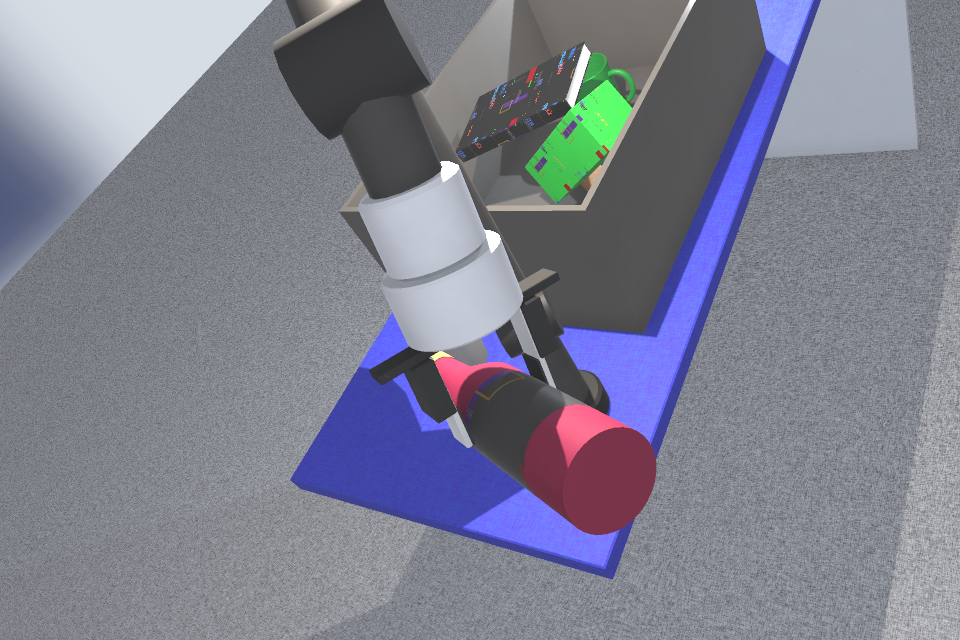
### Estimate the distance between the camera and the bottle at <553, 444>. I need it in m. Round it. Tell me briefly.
The scene depth at the bottle at <553, 444> is 0.4 m.

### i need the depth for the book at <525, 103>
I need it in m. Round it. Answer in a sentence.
From where the picture was taken, the book at <525, 103> is about 1.1 m away.

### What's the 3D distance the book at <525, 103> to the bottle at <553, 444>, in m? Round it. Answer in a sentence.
The actual distance between the book at <525, 103> and the bottle at <553, 444> is close to 0.8 m.

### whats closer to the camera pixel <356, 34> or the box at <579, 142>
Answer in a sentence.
When pixel <356, 34> and the box at <579, 142> are compared by distance to the camera, the closer is pixel <356, 34>.

